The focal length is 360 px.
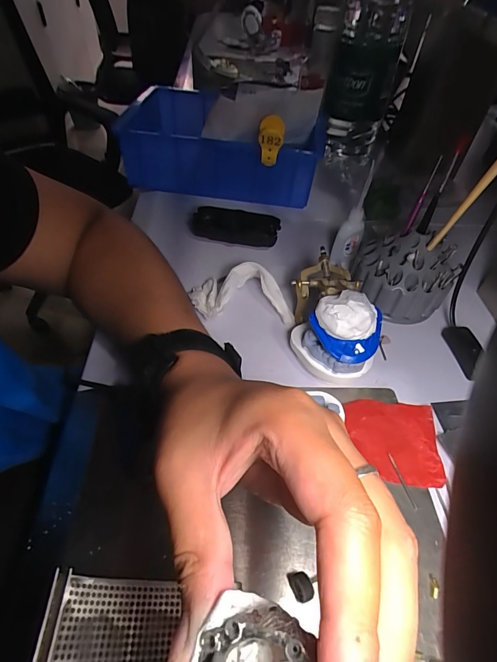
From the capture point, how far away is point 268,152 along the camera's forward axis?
0.48m

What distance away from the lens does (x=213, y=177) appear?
521mm

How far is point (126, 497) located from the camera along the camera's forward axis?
0.852 ft

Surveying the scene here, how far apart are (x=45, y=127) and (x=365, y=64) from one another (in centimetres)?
119.3

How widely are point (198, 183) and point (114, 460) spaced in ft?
1.34

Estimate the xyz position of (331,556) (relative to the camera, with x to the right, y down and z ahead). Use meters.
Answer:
(0.024, 0.066, 0.105)

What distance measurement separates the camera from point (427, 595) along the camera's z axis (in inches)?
9.41

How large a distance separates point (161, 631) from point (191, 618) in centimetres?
12.2

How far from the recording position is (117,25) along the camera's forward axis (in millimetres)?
1798

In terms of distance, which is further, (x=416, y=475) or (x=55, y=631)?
(x=416, y=475)

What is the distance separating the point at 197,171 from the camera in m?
0.52

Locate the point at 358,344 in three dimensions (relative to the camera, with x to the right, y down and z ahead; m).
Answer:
(0.094, 0.011, 0.310)

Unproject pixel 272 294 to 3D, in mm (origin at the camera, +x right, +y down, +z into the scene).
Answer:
(26, -39, 389)

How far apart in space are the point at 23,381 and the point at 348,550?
0.29m

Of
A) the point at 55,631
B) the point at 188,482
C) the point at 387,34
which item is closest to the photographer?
the point at 188,482

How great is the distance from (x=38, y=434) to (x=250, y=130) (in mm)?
437

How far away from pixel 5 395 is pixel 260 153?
0.41 metres

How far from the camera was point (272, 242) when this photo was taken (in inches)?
18.21

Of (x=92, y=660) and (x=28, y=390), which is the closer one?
(x=92, y=660)

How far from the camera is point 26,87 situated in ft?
3.78

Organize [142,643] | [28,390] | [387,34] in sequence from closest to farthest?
[142,643]
[28,390]
[387,34]

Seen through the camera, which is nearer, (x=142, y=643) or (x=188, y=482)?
(x=188, y=482)

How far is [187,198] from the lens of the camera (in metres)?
0.55
